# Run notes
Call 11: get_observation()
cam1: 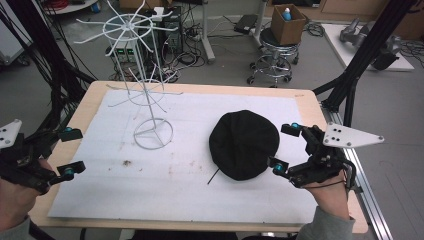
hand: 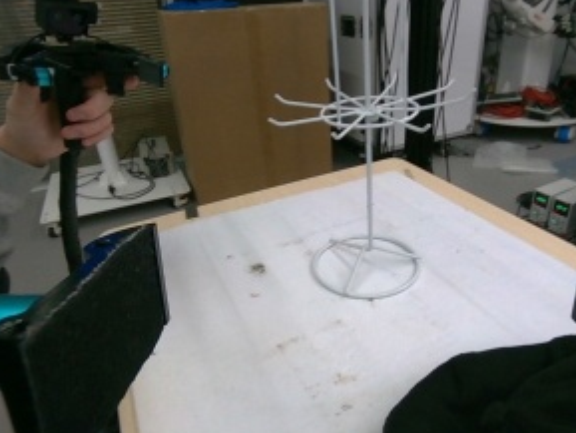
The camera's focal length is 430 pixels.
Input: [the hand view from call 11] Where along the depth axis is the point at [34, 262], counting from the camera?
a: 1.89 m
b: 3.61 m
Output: a
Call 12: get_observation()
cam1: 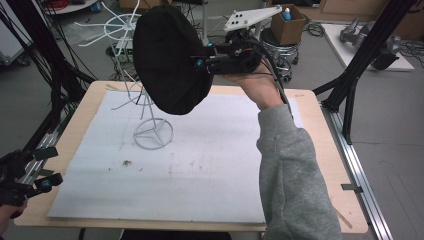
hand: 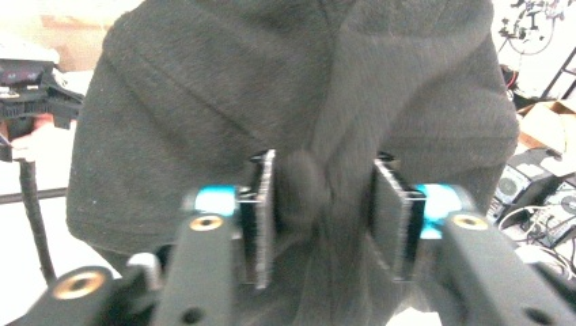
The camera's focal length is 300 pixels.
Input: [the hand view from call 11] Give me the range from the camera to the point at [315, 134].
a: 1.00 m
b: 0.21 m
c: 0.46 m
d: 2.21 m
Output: d
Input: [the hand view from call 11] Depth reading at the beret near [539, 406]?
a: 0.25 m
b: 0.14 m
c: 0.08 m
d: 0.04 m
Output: a
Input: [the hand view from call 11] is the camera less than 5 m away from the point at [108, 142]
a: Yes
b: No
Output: a
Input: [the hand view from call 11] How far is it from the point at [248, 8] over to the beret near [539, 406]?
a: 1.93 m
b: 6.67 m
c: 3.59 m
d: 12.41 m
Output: a
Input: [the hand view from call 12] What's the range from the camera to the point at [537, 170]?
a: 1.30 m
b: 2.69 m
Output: a
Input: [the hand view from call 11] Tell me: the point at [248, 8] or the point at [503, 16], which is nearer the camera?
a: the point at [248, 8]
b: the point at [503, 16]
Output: a
